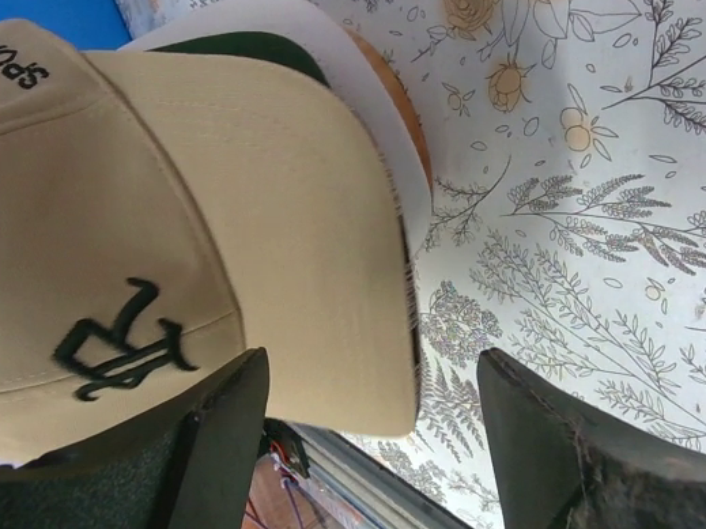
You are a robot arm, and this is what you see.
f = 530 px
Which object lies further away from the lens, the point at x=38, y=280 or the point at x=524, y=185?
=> the point at x=524, y=185
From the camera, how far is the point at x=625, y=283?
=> approx. 0.213 m
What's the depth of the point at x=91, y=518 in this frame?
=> approx. 0.059 m
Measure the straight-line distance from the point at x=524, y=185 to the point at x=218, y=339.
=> approx. 0.145 m
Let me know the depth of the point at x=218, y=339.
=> approx. 0.195 m
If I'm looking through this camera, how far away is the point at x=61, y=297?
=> approx. 0.176 m
